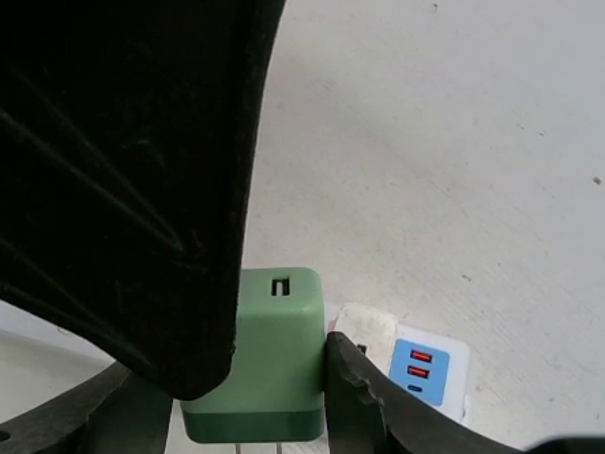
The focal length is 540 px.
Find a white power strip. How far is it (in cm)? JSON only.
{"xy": [371, 327], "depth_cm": 27.0}
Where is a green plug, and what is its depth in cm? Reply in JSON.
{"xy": [270, 398], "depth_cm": 14.3}
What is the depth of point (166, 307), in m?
0.096
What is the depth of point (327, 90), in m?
0.434
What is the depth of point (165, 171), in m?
0.082
